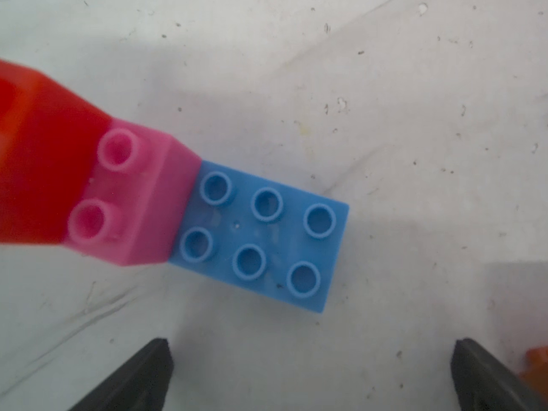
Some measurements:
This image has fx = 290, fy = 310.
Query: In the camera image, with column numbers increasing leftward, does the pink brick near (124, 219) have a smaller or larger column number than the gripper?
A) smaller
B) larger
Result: B)
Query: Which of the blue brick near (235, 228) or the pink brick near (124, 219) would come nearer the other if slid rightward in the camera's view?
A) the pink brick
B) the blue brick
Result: A)
